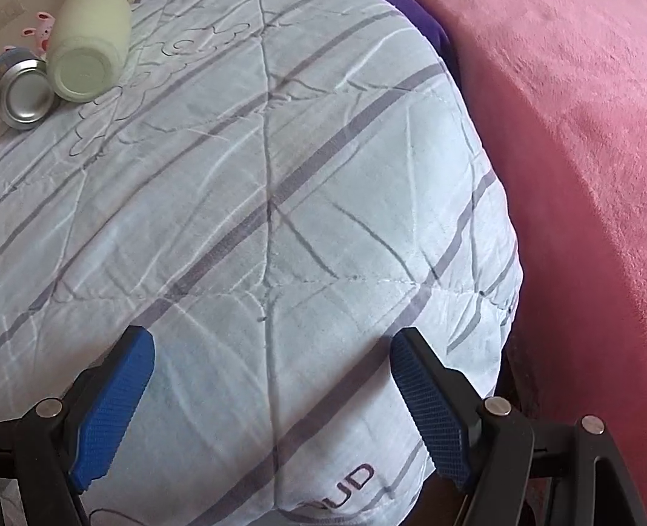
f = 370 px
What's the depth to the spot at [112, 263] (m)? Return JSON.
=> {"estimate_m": 0.140}
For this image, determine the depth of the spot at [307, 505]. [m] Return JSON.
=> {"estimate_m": 0.121}
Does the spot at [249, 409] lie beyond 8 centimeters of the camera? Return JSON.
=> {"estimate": true}
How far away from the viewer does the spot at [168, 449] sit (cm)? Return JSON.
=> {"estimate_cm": 10.3}
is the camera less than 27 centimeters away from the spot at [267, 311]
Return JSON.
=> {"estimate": true}
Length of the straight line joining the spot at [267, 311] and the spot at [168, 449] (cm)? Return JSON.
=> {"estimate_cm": 5.7}
